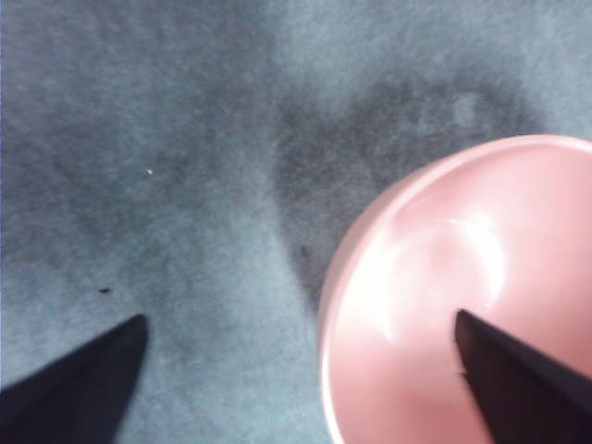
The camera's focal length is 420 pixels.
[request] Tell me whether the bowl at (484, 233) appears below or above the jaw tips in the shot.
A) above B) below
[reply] A
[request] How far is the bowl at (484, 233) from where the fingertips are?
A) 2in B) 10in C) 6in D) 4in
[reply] D
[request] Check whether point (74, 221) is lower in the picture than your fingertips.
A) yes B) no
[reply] B
